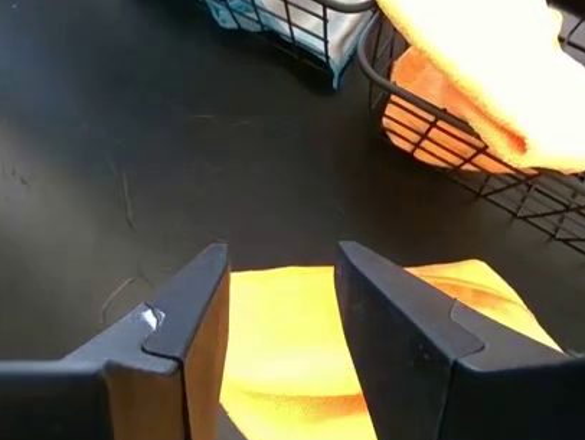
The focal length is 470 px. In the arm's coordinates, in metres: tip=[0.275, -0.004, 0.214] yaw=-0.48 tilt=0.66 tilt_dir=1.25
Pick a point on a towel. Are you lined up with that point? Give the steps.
Towel: at (558, 123)
Where the gripper would land if it went straight down: (304, 308)
Gap right in the picture ≈ 0.113 m
Gap up in the picture ≈ 0.073 m
Picture right, in the arm's axes = (cos(yaw), sin(yaw)) = (cos(-0.48), sin(-0.48)) = (0.887, -0.462)
Picture up, in the arm's axes = (-sin(yaw), cos(yaw)) = (0.462, 0.887)
Move = gap right × picture right + gap up × picture up = 0.113 × (0.887, -0.462) + 0.073 × (0.462, 0.887) = (0.134, 0.013) m
New position = tip + move = (0.275, -0.004) + (0.134, 0.013) = (0.409, 0.009) m
Distance to move = √(0.134² + 0.013²) = 0.135 m
Lined up (within 0.02 m)? 0.135 ≥ 0.02, so no
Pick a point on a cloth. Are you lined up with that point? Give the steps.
Cloth: at (291, 400)
Where the gripper would land if it went straight down: (304, 308)
Gap right in the picture ≈ -0.008 m
Gap up in the picture ≈ -0.056 m
Picture right, in the arm's axes = (cos(yaw), sin(yaw)) = (cos(-0.48), sin(-0.48)) = (0.887, -0.462)
Picture up, in the arm's axes = (-sin(yaw), cos(yaw)) = (0.462, 0.887)
Move = gap right × picture right + gap up × picture up = -0.008 × (0.887, -0.462) + (-0.056) × (0.462, 0.887) = (-0.033, -0.046) m
New position = tip + move = (0.275, -0.004) + (-0.033, -0.046) = (0.242, -0.050) m
Distance to move = √((-0.033)² + (-0.046)²) = 0.057 m
Lined up (within 0.02 m)? 0.057 ≥ 0.02, so no
